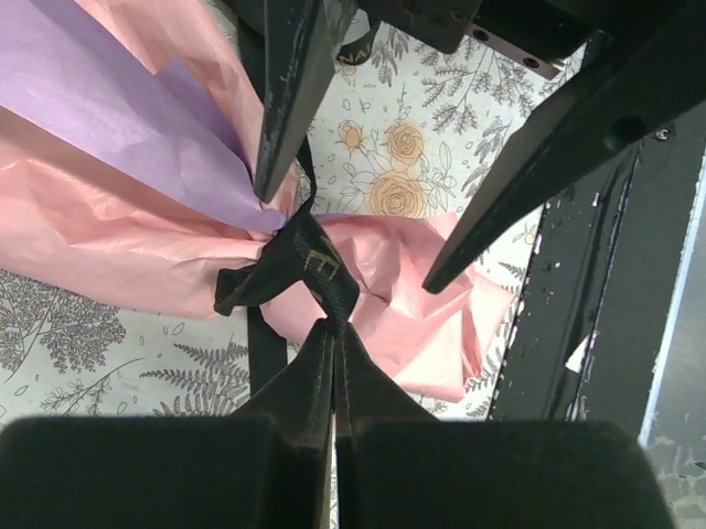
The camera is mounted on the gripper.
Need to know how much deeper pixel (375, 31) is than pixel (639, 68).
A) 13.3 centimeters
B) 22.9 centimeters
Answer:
B
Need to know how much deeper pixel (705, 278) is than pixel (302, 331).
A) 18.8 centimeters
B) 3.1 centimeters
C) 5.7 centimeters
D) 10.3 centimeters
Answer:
D
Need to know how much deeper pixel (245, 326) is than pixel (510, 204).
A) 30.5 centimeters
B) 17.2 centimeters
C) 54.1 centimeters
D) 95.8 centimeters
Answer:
B
